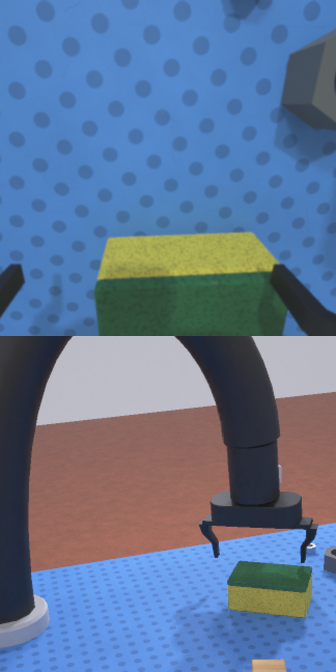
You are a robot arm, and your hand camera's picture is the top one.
> The nut sideways from the fingers: how far? Give it in millimeters.
Right 66 mm
> How far forward until the jaws are level with the nut? Give it in millimeters.
Roughly 21 mm
